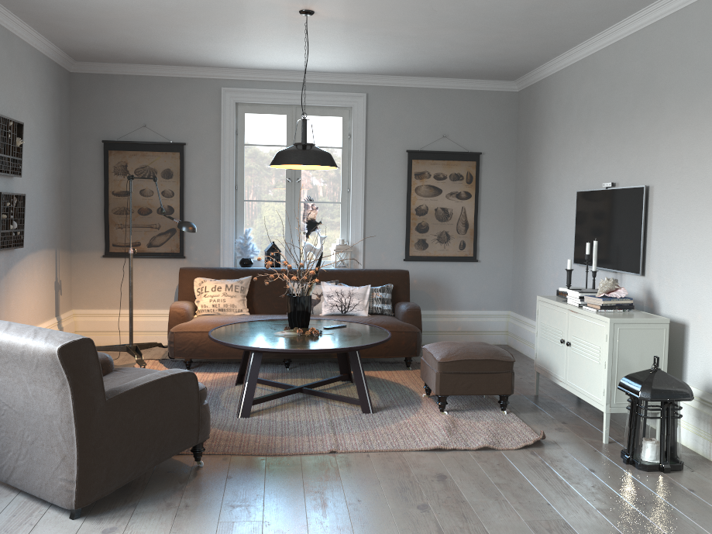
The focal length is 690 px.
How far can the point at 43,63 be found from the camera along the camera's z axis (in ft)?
19.3

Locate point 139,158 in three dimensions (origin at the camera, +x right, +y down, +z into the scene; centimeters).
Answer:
(-210, -106, 670)

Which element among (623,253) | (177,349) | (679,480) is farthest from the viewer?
(177,349)

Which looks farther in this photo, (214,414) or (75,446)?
(214,414)

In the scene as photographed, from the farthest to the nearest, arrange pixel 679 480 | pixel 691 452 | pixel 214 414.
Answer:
pixel 214 414 > pixel 691 452 > pixel 679 480

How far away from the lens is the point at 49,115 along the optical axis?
6054 mm

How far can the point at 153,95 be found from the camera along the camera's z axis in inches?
264

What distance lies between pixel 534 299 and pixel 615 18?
2.76 meters

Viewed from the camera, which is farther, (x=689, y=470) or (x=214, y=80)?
(x=214, y=80)

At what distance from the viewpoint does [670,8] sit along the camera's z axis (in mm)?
4304

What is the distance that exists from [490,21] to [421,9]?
1.86 feet

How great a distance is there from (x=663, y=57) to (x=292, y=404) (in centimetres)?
338

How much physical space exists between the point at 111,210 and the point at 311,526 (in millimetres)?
4656

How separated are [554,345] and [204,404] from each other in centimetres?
254

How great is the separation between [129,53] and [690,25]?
454cm

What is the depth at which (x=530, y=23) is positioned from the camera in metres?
4.94

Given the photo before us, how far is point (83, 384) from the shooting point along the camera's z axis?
9.63 ft

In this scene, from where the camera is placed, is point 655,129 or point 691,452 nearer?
point 691,452

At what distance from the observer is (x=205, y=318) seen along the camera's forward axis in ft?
19.0

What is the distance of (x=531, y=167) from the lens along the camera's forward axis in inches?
265

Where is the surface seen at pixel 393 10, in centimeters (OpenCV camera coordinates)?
(26, -176, 469)

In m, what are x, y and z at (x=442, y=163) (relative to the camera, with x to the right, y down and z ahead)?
(0.89, -1.07, 7.04)

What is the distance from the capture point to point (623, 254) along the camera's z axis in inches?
191
